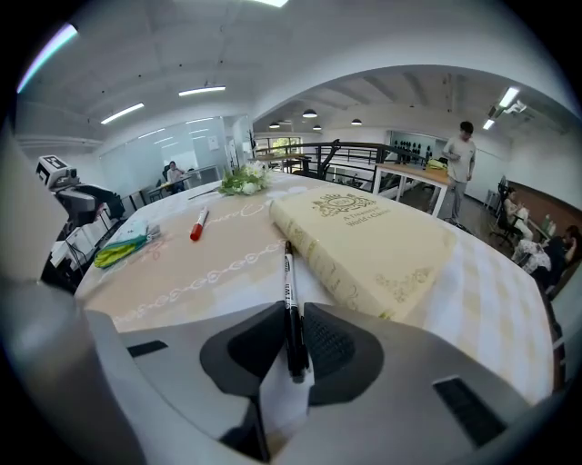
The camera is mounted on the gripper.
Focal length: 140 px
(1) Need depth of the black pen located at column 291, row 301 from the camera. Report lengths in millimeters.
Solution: 120 millimeters.
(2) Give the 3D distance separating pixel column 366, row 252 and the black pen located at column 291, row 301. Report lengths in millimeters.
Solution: 80 millimeters.
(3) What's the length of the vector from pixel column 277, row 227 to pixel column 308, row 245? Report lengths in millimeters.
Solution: 108 millimeters.
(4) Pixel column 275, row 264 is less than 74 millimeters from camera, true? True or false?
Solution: False.
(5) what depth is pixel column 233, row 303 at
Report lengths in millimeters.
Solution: 121 millimeters.
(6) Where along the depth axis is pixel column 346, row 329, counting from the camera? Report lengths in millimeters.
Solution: 61 millimeters.
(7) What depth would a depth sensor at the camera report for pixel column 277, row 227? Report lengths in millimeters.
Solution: 235 millimeters.
